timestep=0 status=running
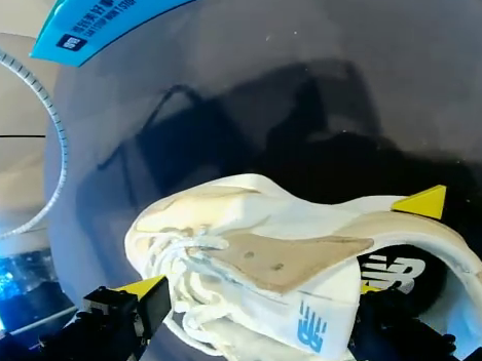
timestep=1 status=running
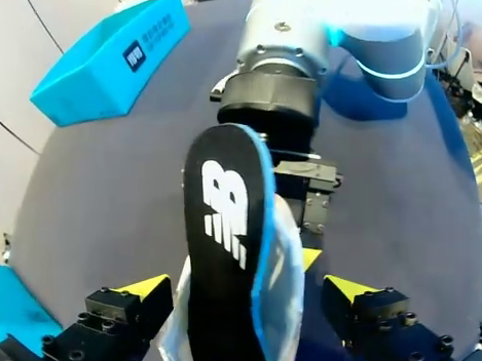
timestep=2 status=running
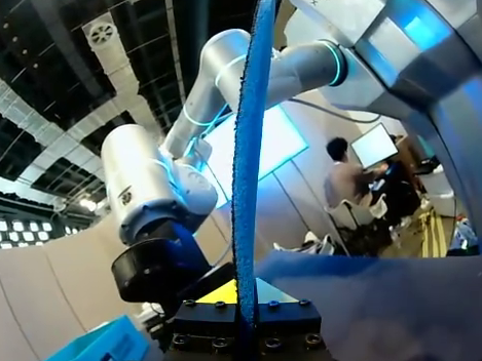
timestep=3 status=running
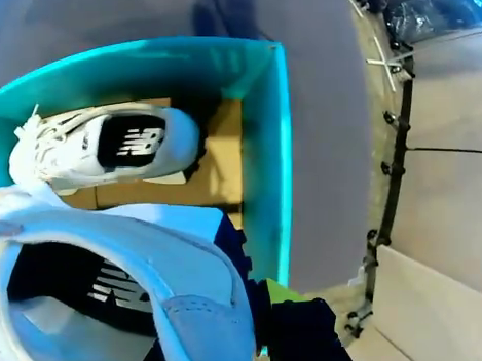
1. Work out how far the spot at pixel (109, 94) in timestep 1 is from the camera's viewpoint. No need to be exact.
12 inches or so.
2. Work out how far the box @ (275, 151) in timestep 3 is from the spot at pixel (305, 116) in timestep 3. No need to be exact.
7 inches or so.
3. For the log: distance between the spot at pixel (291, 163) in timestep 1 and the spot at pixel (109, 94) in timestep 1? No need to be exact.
13 inches or so.
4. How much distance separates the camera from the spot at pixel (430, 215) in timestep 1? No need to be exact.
The camera is 8 inches from the spot at pixel (430, 215) in timestep 1.
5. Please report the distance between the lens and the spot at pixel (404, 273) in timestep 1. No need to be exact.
About 7 inches from the camera.
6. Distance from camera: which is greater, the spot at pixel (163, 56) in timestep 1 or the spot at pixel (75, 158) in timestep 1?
That's the spot at pixel (163, 56) in timestep 1.
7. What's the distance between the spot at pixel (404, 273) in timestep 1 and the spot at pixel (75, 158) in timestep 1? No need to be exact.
~23 inches
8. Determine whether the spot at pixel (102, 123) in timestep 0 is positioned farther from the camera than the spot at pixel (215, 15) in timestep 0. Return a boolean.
true
